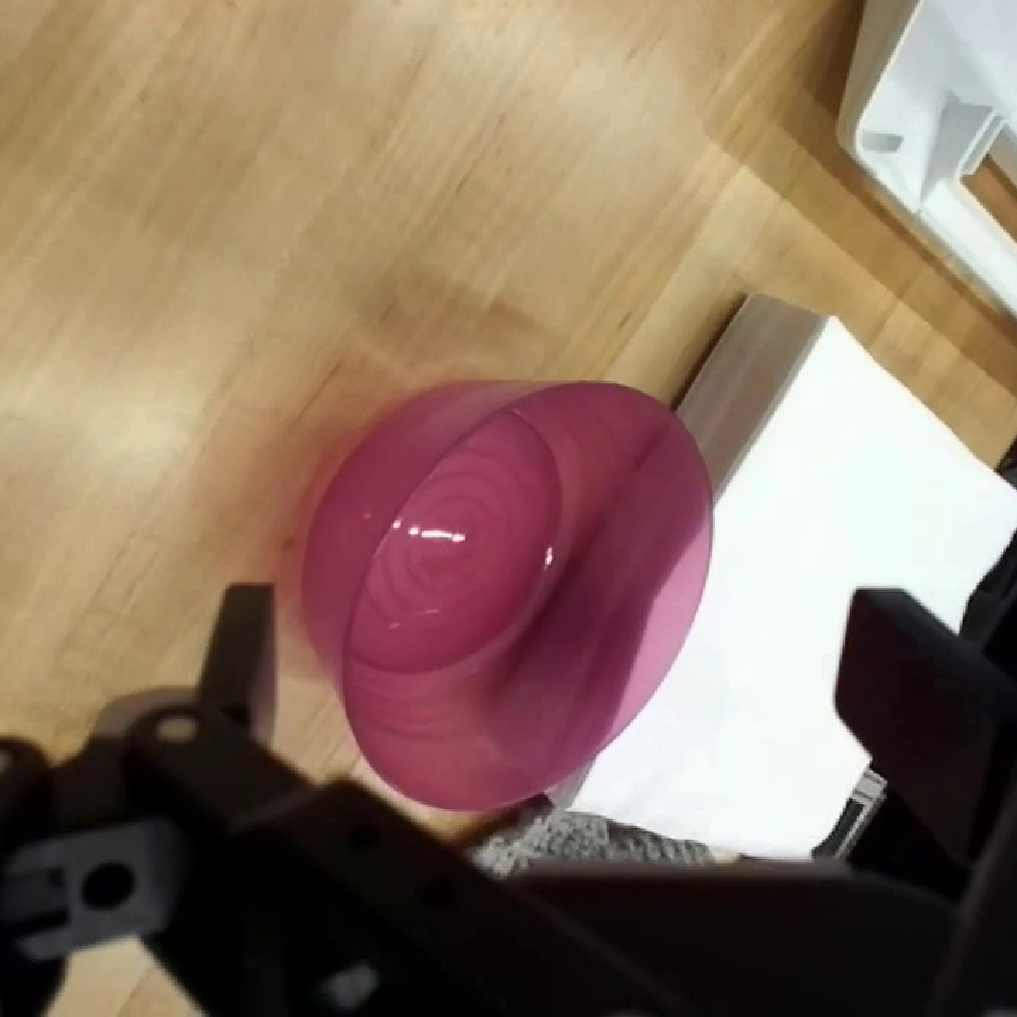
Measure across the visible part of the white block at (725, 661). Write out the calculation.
True span ≈ 16.9 cm
Opposite edges: (623, 822), (902, 385)
Span in pixels = √((902 − 623)² + (822 − 385)²) = 518 px
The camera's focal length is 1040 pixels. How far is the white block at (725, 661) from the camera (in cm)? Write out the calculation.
Distance = focal length × true span ÷ span in pixels = 1040 × 16.9 ÷ 518 = 33.9 cm
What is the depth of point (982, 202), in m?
0.35
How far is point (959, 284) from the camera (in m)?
0.39
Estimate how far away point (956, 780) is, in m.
0.13
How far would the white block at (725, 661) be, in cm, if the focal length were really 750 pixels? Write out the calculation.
Distance = focal length × true span ÷ span in pixels = 750 × 16.9 ÷ 518 = 24.5 cm
